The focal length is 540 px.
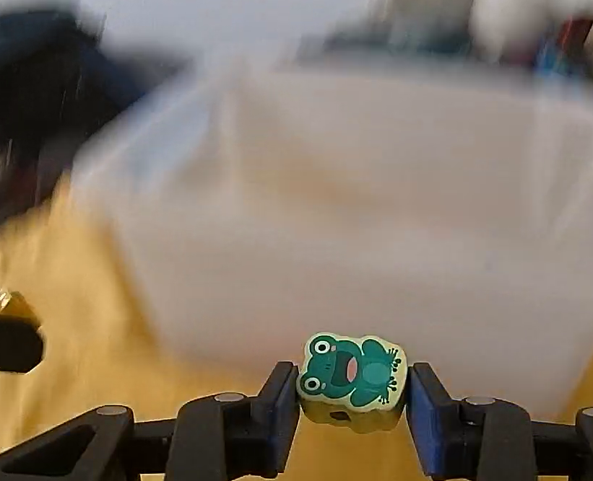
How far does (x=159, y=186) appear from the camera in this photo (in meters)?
0.303

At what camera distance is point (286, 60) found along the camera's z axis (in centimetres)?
35.3

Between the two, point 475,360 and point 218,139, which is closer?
point 475,360

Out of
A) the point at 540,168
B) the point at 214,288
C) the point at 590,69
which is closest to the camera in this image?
the point at 214,288

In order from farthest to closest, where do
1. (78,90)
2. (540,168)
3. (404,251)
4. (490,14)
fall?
1. (78,90)
2. (490,14)
3. (540,168)
4. (404,251)

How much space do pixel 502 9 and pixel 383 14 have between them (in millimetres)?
143

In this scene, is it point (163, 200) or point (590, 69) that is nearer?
point (163, 200)

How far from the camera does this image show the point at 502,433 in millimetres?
87

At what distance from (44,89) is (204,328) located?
911mm

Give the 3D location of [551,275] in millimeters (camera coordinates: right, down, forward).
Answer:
(89, 12, 174)

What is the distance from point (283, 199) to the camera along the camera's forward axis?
400mm

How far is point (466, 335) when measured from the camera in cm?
22.1

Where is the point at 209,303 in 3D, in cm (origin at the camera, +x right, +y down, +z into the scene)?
(-4.5, 3.2, 27.4)

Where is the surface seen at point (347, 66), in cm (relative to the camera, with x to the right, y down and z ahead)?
(3.2, -11.4, 33.8)

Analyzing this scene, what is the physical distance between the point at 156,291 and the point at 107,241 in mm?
140

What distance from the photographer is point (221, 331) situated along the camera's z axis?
0.285 m

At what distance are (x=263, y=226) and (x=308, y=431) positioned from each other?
4.86 inches

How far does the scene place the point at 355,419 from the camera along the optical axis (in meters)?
0.134

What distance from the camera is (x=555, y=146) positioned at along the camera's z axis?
303mm

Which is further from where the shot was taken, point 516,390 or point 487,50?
point 487,50

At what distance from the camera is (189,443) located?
86 mm

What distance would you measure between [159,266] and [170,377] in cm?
7.3
